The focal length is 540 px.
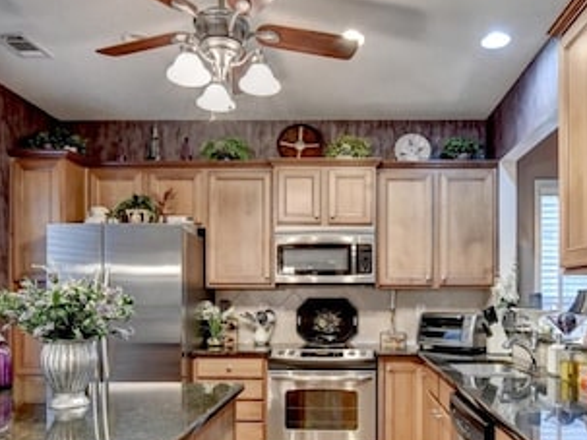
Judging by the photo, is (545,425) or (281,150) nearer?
(545,425)

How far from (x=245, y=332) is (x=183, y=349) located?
2.71ft

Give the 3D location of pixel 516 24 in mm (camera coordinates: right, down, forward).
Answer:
(1203, -1030, 2903)

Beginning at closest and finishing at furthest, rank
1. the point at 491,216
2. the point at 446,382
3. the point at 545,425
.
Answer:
the point at 545,425
the point at 446,382
the point at 491,216

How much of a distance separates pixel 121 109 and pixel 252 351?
222 cm

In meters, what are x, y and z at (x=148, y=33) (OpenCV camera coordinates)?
(-0.78, -1.01, 3.32)

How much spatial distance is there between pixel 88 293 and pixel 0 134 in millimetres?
2805

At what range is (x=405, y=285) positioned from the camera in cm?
414

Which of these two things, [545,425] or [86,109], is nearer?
[545,425]

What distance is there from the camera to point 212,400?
1.99 metres

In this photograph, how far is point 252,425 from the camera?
3.80m

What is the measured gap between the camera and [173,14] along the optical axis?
3.09 metres

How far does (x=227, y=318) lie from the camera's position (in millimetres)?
4399

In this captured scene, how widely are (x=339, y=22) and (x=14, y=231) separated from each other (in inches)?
112

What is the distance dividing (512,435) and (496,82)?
9.12 feet

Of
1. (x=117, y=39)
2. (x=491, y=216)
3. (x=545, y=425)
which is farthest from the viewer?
(x=491, y=216)

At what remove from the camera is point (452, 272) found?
408cm

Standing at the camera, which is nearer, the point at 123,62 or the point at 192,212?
the point at 123,62

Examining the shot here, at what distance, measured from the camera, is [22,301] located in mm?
1957

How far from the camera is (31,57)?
3733 mm

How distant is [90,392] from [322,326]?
2.51m

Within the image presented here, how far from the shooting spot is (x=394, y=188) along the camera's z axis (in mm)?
4214

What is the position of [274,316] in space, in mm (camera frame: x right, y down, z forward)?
(-139, 815, 4440)
